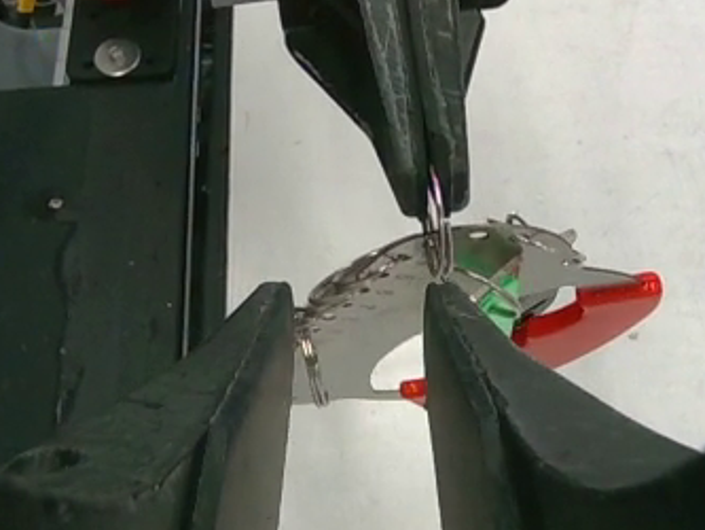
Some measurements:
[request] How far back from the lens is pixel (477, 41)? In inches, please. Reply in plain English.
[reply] Pixel (477, 41) has a depth from the camera of 7.9 inches.
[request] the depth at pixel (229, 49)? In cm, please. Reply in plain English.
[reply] Seen from the camera, pixel (229, 49) lies at a depth of 53.9 centimeters.
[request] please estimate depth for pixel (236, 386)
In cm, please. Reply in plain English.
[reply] Pixel (236, 386) has a depth from the camera of 9.6 centimeters.
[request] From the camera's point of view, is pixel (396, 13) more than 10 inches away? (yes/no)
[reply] No.
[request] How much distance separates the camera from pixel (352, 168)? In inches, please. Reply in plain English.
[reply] The camera is separated from pixel (352, 168) by 19.7 inches.
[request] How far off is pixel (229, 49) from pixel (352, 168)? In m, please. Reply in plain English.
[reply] Going straight from pixel (352, 168) to pixel (229, 49) covers 0.122 meters.
